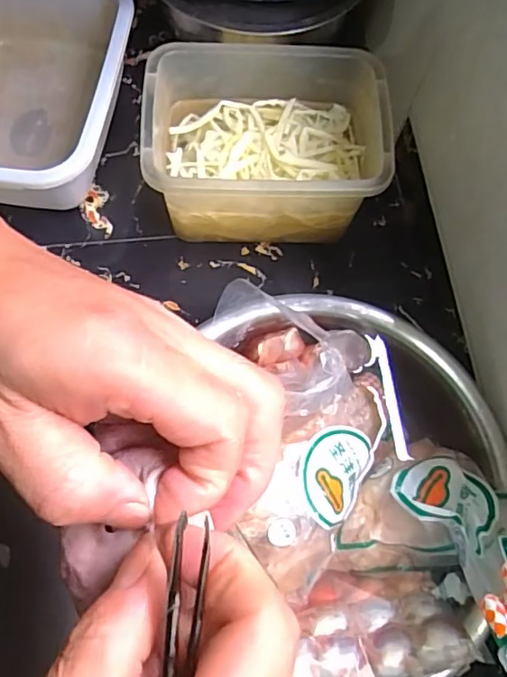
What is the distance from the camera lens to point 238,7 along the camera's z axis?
0.595 meters

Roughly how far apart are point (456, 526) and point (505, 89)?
0.359 meters

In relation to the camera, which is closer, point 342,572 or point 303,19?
point 342,572

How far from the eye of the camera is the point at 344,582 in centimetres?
50.0

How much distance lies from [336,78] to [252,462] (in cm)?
53.6

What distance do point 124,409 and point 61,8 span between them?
2.389ft

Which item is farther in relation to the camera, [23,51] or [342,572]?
[23,51]

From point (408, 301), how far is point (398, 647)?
0.371 metres

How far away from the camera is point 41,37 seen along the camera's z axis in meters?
0.730

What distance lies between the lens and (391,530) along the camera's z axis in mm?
488

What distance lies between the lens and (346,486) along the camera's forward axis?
1.606 ft

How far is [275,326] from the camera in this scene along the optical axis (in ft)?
1.790

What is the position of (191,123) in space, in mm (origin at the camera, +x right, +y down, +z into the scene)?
(-72, -252, 646)

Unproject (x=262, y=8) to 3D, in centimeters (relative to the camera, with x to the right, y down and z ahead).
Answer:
(0.9, -35.5, 59.3)

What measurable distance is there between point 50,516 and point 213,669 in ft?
0.195

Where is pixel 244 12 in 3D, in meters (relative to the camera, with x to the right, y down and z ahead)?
(-0.009, -0.354, 0.599)

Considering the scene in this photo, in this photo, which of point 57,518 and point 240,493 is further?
point 240,493

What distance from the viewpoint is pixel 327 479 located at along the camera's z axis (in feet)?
1.573

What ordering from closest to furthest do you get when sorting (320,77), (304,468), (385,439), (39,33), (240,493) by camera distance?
1. (240,493)
2. (304,468)
3. (385,439)
4. (320,77)
5. (39,33)

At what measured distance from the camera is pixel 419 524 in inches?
18.95

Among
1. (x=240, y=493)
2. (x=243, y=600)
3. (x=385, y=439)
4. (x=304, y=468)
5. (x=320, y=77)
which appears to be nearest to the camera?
(x=243, y=600)

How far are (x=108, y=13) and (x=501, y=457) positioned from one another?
0.682 m

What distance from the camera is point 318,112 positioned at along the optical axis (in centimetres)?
63.3
